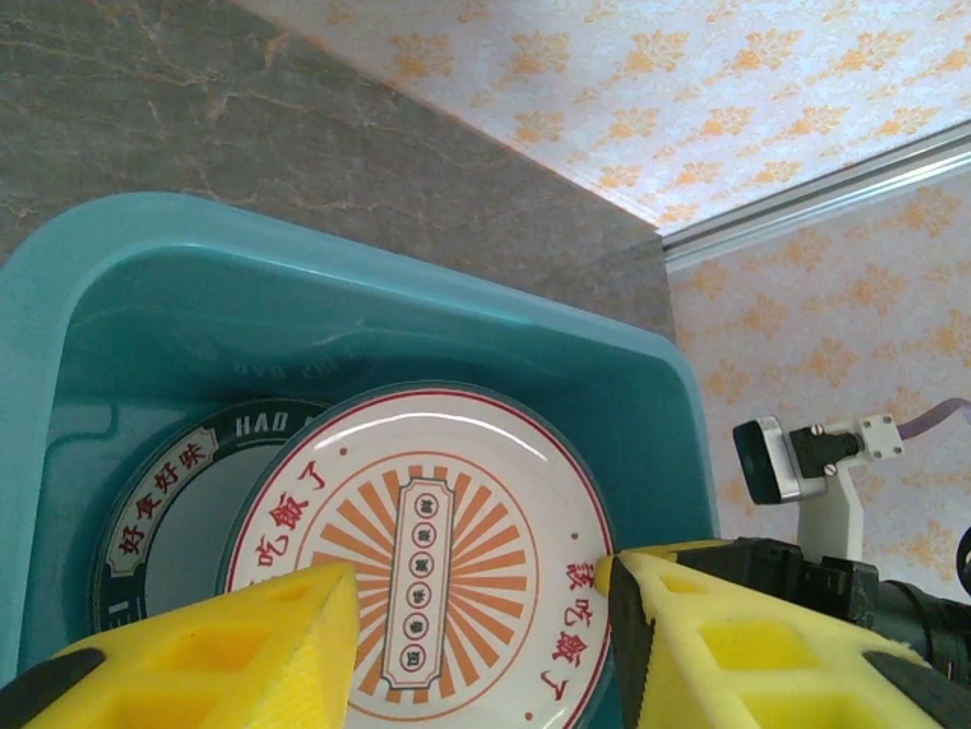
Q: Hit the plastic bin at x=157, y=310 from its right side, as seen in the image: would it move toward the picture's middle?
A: no
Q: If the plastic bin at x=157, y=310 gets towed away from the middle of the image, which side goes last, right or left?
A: right
